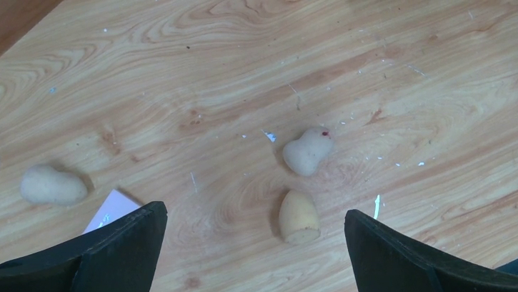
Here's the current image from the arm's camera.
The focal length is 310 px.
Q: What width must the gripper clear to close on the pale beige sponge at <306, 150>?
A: about 3.1 cm
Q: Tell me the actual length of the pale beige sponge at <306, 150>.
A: about 5.0 cm
